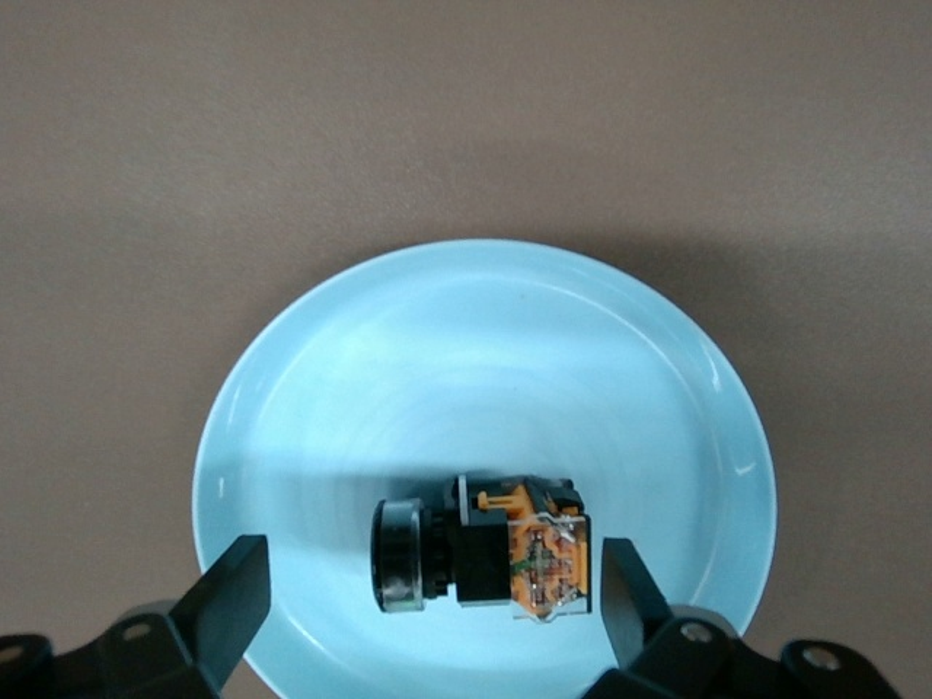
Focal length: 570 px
Q1. Give the distance from the end effector fingertips to the blue plate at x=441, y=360. Answer in a sentence.
A1. Right now, the blue plate is 0.065 meters from the gripper tips.

